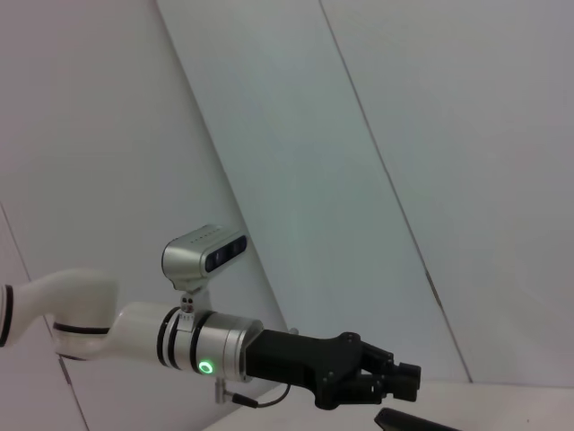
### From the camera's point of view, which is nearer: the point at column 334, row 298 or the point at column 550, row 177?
The point at column 550, row 177 is in front.

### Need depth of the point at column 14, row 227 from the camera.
Roughly 32 inches from the viewpoint.

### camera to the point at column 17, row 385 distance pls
Around 31 inches.

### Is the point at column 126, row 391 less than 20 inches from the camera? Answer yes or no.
No

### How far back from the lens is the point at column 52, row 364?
I'd estimate 32 inches.

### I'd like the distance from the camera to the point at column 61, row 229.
The depth is 33 inches.

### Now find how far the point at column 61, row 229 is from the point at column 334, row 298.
I get 17 inches.

